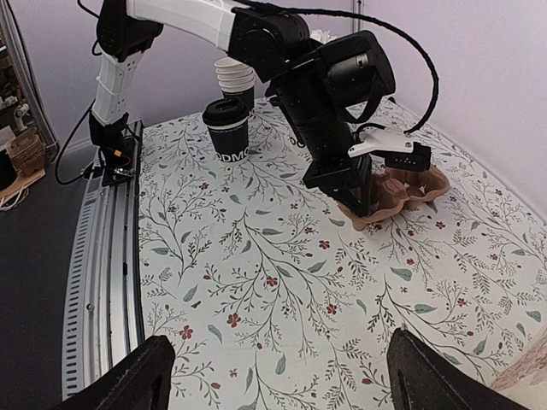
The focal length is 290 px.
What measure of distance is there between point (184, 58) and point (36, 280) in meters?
0.666

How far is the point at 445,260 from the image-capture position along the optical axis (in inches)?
14.78

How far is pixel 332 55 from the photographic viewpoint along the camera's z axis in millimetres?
251

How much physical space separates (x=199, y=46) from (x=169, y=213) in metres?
0.512

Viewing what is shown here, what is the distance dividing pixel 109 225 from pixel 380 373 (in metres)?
0.494

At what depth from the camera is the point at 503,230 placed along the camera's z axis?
40.0cm

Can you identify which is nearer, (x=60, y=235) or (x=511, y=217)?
(x=511, y=217)

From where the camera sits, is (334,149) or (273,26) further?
(334,149)

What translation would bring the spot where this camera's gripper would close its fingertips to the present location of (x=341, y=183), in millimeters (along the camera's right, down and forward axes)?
(72, -74, 221)

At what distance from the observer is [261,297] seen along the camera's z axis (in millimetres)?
364

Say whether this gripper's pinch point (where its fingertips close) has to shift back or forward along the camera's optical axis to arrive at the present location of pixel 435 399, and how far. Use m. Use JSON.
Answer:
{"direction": "back", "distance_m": 0.034}

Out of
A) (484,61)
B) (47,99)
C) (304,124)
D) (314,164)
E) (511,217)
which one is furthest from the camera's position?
(47,99)

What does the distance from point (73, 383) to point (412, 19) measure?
100.4 centimetres

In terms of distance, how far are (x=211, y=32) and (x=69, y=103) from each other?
67.5 cm

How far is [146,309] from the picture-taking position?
0.354 metres

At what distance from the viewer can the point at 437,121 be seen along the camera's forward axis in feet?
2.154

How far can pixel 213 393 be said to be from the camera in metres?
0.273

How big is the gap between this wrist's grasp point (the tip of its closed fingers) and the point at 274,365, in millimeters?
241

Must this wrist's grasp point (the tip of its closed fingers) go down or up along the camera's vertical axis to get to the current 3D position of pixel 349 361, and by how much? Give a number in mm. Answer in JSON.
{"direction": "down", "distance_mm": 128}

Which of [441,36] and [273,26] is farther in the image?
[441,36]

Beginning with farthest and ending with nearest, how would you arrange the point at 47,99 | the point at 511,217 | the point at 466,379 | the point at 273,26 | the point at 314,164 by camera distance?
the point at 47,99
the point at 511,217
the point at 314,164
the point at 273,26
the point at 466,379

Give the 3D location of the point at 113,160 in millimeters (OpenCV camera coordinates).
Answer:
(-369, -98, 592)

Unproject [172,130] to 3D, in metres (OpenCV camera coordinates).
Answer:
(-0.273, -0.194, 0.727)

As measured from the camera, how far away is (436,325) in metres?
0.307

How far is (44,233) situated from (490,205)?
0.886 meters

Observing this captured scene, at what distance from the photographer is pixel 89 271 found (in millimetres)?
401

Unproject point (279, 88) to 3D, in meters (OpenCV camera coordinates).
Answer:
(0.005, -0.123, 0.296)
